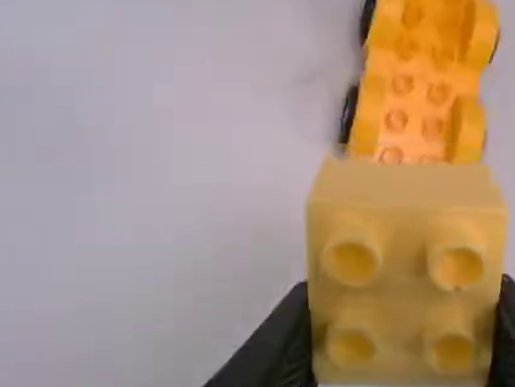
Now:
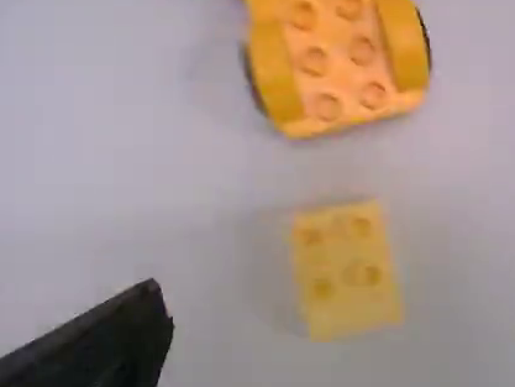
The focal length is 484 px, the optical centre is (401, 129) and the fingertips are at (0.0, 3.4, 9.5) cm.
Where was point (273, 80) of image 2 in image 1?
[367, 120]
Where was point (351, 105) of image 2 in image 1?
[409, 163]
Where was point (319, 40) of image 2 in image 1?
[407, 107]
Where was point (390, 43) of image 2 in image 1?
[459, 134]
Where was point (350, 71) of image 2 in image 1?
[418, 139]
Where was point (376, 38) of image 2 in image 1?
[446, 124]
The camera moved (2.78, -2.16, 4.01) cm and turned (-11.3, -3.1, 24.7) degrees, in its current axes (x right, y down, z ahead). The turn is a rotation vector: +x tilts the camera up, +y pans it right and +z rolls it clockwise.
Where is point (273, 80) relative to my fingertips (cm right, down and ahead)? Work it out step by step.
Same point in image 1: (367, 120)
Lens distortion: small
With the camera's turn undone = (367, 120) rotated by (11.3, 3.1, -24.7) degrees = (371, 36)
Shift in x = 371 - 273 = 98 px
Pixels from centre = 371 - 401 = -30 px
Depth = (focal length * move right - pixels from centre * move ahead) / shift = (484 * 2.78 - (-30) * 4.01) / 98 = (1345.52 - (-120.3)) / 98 = 1465.82 / 98 = 15.0 cm
Right of the camera = (x - centre x) * depth / focal length = (273 - 401) * 15.0 / 484 = -4.0 cm
Down from the camera = (y - centre y) * depth / focal length = (80 - 129) * 15.0 / 484 = -1.5 cm
Offset = (right, down, depth) - fingertips = (-4.0, -1.5, 15.0) - (0.0, 3.4, 9.5) = (-4.0, -4.9, 5.5) cm
If I closed now, would that point be between the fingertips? no
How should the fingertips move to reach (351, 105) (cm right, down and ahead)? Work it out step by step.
Same point in image 1: (409, 163)
Lens distortion: small
With the camera's turn undone = (409, 163) rotated by (11.3, 3.1, -24.7) degrees = (428, 58)
Shift in x = 428 - 351 = 77 px
Pixels from centre = 428 - 401 = 27 px
Depth = (focal length * move right - pixels from centre * move ahead) / shift = (484 * 2.78 - 27 * 4.01) / 77 = (1345.52 - 108.27) / 77 = 1237.25 / 77 = 16.1 cm
Right of the camera = (x - centre x) * depth / focal length = (351 - 401) * 16.1 / 484 = -1.7 cm
Down from the camera = (y - centre y) * depth / focal length = (105 - 129) * 16.1 / 484 = -0.8 cm
Offset = (right, down, depth) - fingertips = (-1.7, -0.8, 16.1) - (0.0, 3.4, 9.5) = (-1.7, -4.2, 6.6) cm
If I closed now, would that point be between the fingertips? no
